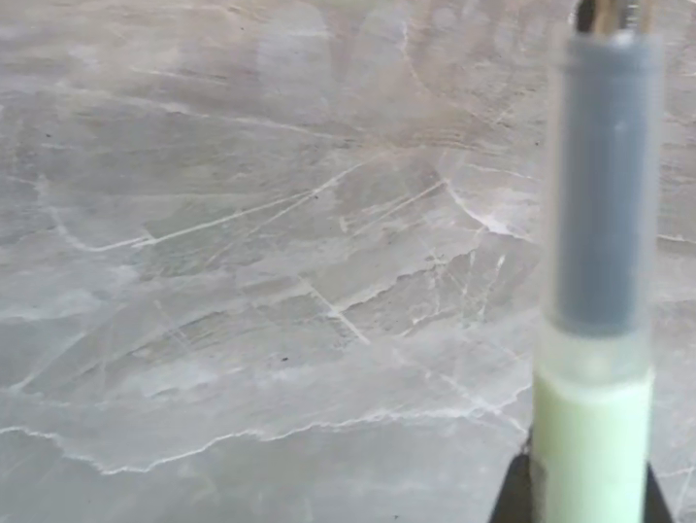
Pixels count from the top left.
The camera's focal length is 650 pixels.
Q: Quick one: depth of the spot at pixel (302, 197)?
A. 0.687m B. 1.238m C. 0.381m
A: C
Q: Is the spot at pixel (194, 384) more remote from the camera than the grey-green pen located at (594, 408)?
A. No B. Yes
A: B
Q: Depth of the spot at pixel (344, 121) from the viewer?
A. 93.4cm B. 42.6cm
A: B
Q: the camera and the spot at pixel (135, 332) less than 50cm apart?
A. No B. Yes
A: B
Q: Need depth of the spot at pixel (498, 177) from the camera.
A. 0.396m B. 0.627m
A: A
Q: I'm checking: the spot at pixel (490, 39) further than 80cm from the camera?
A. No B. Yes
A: A
